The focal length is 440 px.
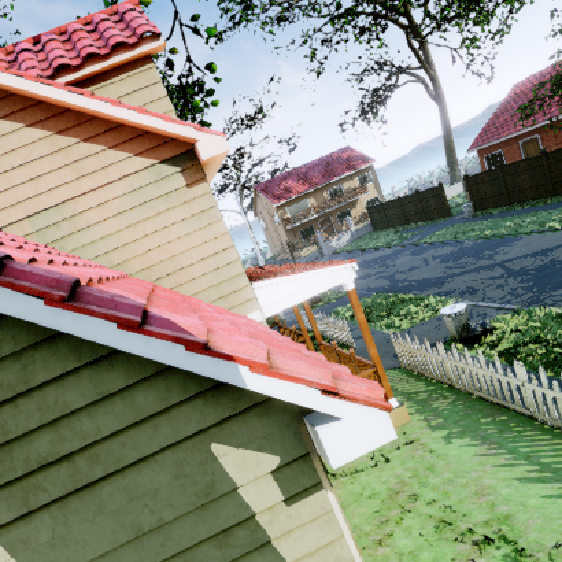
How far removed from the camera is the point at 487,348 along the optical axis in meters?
10.9

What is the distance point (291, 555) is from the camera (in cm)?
306

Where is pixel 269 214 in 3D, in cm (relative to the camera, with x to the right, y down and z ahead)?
(-174, -803, 5734)

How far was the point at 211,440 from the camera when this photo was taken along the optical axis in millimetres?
2908

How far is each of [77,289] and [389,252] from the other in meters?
29.9

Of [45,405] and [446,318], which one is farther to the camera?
[446,318]

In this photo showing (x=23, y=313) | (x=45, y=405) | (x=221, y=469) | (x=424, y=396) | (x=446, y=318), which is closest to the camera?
(x=23, y=313)

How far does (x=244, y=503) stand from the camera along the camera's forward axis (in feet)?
9.70

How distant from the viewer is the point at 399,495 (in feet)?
22.5

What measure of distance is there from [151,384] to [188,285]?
5037mm

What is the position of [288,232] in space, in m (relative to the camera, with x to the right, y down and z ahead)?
(0.65, -5.46, 54.08)

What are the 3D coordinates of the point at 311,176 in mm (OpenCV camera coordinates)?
(3429, -12331, 56502)

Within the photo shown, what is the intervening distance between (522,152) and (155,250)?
34.9 metres

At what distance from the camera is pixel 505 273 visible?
670 inches

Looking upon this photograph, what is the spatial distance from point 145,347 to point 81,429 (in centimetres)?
80

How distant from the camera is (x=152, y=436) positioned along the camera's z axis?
2.79 m

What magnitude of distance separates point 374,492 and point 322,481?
465cm

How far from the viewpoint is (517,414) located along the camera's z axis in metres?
8.15

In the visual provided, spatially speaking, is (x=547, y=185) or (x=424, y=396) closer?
(x=424, y=396)

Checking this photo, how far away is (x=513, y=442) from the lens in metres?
7.38

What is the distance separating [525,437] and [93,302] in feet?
24.6

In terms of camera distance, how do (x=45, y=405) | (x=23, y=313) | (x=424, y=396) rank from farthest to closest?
(x=424, y=396) → (x=45, y=405) → (x=23, y=313)

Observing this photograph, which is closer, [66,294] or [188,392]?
[66,294]
